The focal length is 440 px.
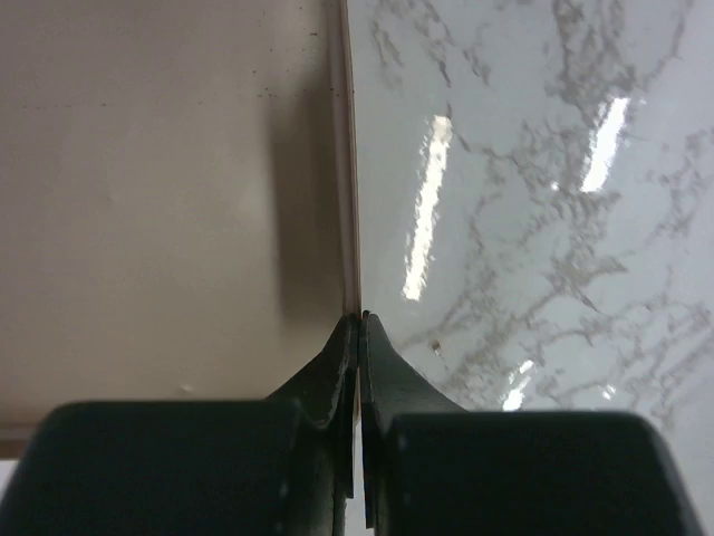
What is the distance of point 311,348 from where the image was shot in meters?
0.174

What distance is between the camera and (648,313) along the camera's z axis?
190 mm

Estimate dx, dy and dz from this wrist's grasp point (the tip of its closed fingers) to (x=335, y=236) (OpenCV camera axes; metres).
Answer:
(-0.008, -0.030, 0.004)

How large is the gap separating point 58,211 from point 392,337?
127 millimetres

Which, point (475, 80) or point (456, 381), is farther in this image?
point (456, 381)

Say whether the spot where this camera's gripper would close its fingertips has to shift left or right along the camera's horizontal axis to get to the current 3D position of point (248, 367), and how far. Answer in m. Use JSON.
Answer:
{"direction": "left", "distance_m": 0.044}

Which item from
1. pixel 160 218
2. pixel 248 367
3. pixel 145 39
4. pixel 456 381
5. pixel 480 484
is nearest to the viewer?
pixel 480 484

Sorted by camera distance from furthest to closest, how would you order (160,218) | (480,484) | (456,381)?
(456,381) → (160,218) → (480,484)

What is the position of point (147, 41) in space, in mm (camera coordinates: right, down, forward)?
(-60, -63, 120)

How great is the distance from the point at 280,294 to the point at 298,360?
0.102ft

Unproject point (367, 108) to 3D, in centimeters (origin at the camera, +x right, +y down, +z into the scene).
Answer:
(0.1, -5.0, 13.5)

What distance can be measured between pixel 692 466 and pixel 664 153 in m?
0.206

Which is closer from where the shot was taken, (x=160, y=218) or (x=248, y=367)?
(x=160, y=218)

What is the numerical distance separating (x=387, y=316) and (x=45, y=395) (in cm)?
14.1

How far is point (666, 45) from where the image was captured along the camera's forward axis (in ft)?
0.444

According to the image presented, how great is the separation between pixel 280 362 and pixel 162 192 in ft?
0.255

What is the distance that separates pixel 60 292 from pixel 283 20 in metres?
0.119

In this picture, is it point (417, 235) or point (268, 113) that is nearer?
point (268, 113)

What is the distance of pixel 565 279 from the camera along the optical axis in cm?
17.6

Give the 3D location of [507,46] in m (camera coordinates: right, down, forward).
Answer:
(0.043, -0.067, 0.130)

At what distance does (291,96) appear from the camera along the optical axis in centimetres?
13.0

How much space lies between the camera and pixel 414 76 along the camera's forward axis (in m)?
0.132

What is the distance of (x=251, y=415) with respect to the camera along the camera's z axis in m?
0.034

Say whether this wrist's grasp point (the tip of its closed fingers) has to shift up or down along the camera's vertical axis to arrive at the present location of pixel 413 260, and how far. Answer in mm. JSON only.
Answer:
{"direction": "up", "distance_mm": 22}

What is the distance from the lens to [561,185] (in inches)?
6.11

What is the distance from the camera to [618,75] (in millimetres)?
138

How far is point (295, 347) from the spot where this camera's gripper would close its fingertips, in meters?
0.036
